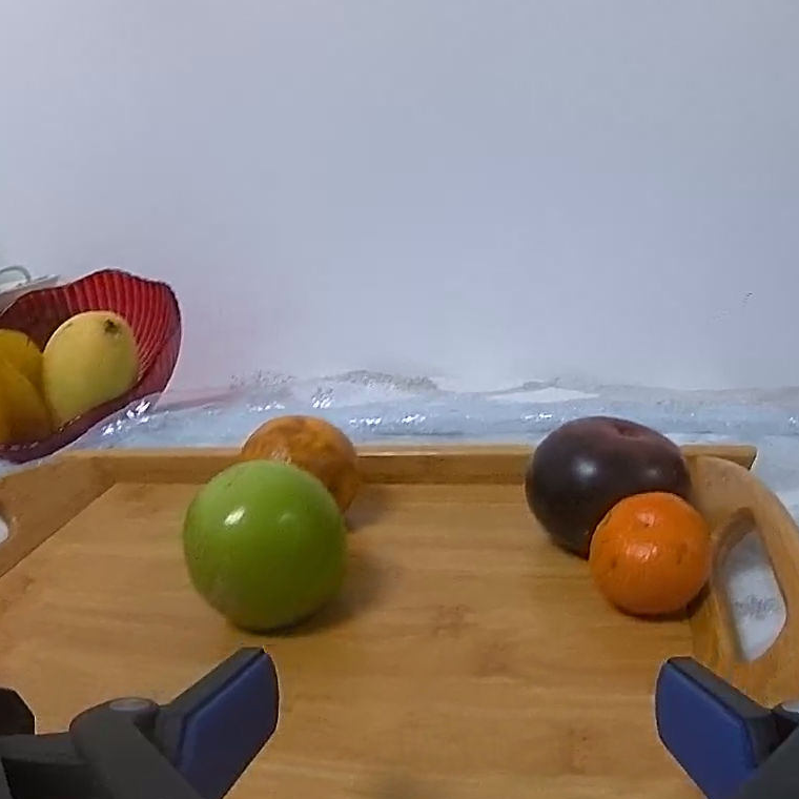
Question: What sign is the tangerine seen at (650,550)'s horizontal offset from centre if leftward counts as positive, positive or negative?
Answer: Negative.

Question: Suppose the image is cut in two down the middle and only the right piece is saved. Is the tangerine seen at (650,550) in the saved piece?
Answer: Yes.

